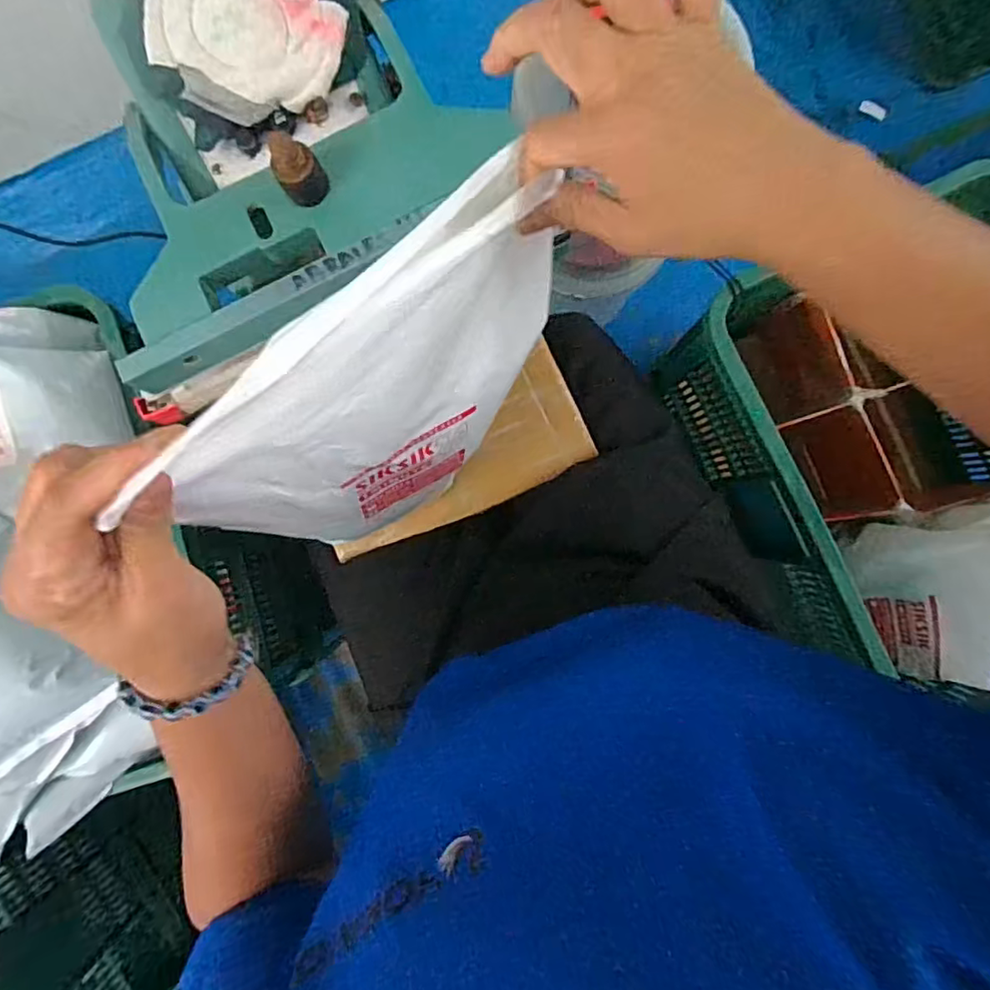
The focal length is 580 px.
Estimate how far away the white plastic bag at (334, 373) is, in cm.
31.8
